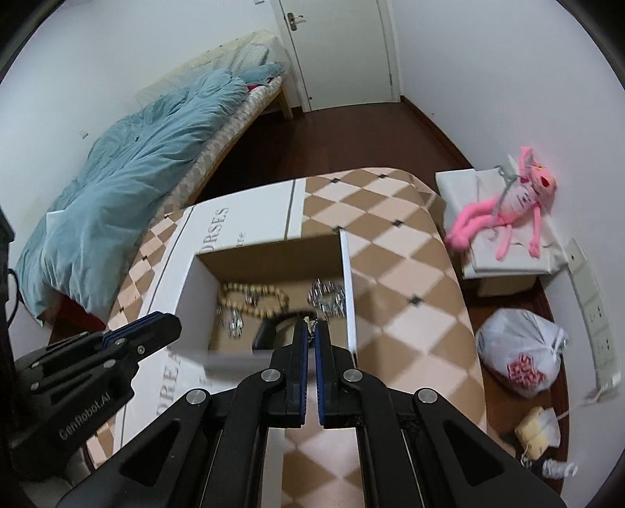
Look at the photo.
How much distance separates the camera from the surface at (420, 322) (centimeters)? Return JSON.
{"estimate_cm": 22.8}
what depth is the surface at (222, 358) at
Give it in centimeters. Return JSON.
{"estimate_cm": 19.1}
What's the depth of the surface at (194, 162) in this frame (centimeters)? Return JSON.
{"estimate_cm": 64.9}
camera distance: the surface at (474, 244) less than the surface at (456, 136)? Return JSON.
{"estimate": true}
